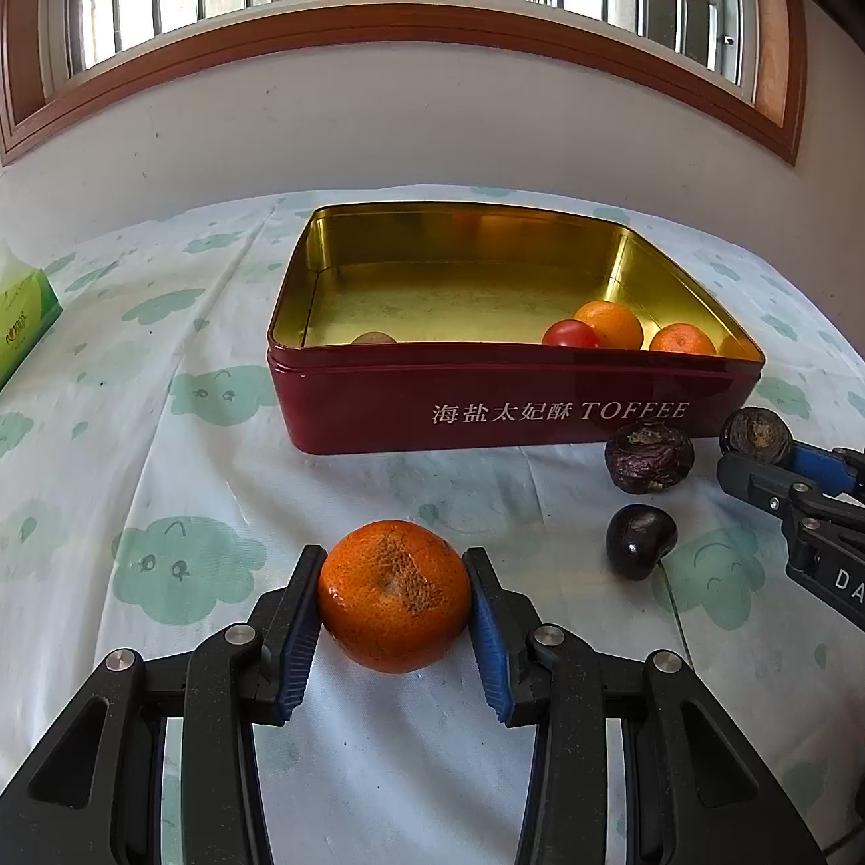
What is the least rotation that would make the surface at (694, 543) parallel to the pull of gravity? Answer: 90°
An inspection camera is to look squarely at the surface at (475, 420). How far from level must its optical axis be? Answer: 1°
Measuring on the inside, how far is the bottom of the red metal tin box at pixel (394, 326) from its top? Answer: 1.9 inches
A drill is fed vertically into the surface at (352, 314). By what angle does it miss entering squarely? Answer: 1°
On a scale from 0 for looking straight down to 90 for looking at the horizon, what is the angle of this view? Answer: 42°
